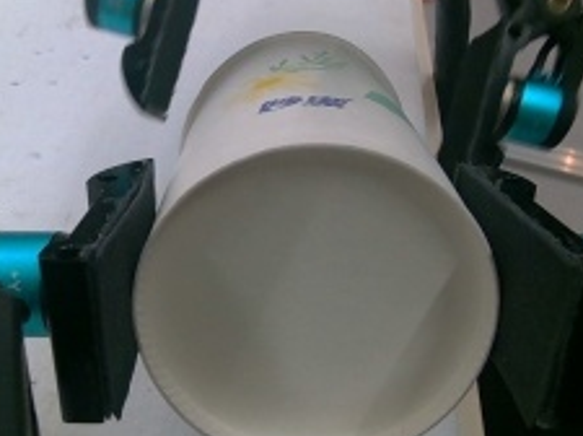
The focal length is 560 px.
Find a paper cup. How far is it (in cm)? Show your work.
Pixel: (317, 289)
Endpoints: (143, 357), (441, 175)
Apparent size = sqrt((441 - 143)**2 + (357 - 175)**2) = 349 px
Real size ~ 5.0 cm
Depth = focal length * real size / apparent size = 560 * 5.0 / 349 = 8.0 cm
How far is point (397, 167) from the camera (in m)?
0.075
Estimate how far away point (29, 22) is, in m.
0.336
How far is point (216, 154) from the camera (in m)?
0.081
